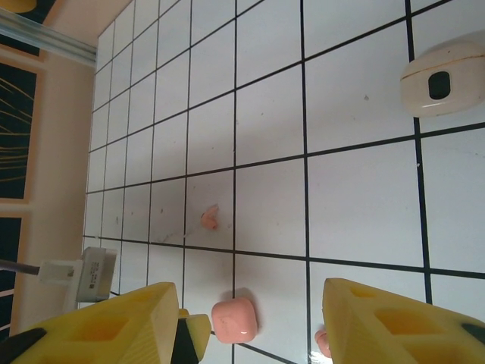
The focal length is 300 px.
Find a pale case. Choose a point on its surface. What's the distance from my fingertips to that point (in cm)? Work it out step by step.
Where the fingertips would meet: pixel (248, 295), depth: about 9.3 cm
Pale case: pixel (442, 76), depth: about 20.0 cm
Ahead = object depth - fingertip depth = 20.0 - 9.3 = 10.7 cm
Right of the fingertips: about 13.3 cm
Down from the fingertips: about -10.8 cm
Total distance = sqrt(ahead^2 + right^2 + down^2) = sqrt(10.7^2 + 13.3^2 + (-10.8)^2) = 20.2 cm
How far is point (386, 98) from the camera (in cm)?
24.7
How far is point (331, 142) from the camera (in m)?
0.278
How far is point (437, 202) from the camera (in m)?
0.215
